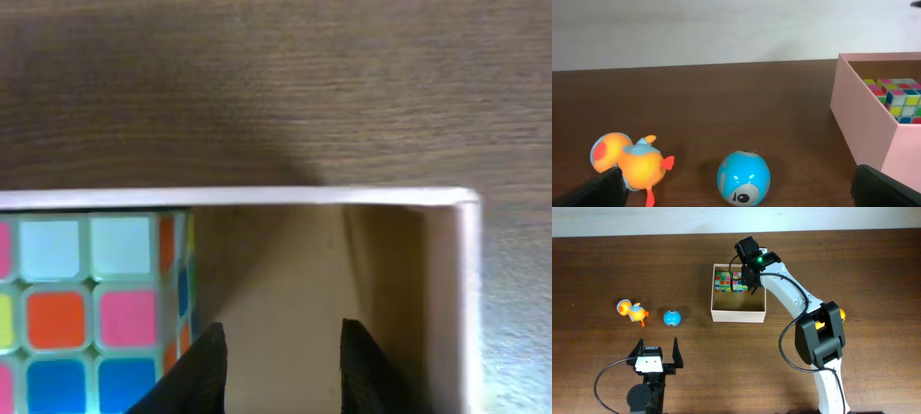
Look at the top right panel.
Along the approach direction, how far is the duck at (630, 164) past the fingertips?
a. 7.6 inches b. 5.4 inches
b
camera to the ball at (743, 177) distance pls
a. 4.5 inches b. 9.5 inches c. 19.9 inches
b
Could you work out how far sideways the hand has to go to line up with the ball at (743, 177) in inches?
0.1 inches to the right.
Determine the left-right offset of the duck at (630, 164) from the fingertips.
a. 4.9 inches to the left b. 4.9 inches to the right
a
